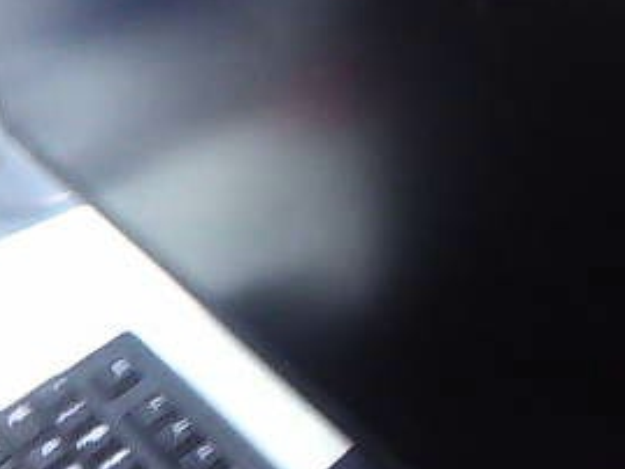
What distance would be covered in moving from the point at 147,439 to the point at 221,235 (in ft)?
0.53

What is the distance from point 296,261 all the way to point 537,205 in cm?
11.5

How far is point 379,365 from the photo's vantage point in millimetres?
311

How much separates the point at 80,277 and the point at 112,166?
0.23 meters

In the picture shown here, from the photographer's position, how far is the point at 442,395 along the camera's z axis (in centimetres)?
29.0

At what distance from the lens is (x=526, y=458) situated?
0.27 m

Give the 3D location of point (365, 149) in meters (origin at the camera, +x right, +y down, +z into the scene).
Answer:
(0.013, -0.021, 0.265)

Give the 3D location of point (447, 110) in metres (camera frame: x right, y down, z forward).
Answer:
(0.030, -0.028, 0.232)

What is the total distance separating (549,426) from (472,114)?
8.1cm

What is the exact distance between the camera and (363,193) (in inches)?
10.85

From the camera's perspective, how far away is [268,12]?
0.27 meters

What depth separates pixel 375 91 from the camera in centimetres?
25.1

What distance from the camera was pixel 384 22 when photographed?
235 mm

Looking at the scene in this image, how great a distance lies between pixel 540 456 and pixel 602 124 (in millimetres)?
101

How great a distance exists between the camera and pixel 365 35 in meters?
0.24

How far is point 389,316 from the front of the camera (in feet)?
0.96

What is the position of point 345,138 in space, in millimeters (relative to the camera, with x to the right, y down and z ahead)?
(8, -25, 271)

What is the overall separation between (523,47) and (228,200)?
157 mm
